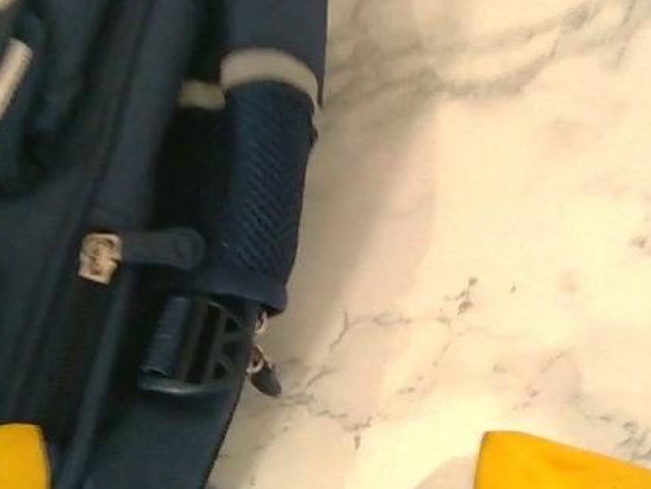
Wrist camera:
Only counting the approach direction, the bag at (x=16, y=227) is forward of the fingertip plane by 10.4cm.
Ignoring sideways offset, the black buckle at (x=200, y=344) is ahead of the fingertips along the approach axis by 8.9cm.
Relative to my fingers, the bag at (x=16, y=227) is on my left.
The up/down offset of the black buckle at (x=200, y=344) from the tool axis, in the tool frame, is 4.3cm down.
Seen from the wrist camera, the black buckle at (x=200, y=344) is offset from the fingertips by 1.9cm to the left.
